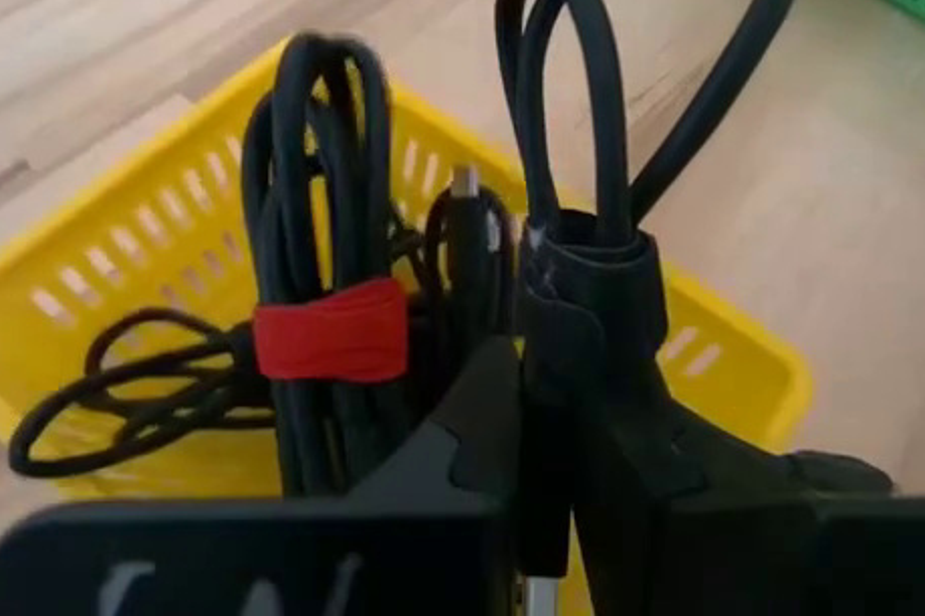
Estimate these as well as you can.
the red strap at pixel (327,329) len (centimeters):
2.8
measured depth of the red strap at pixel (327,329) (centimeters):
11.8
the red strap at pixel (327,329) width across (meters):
0.016
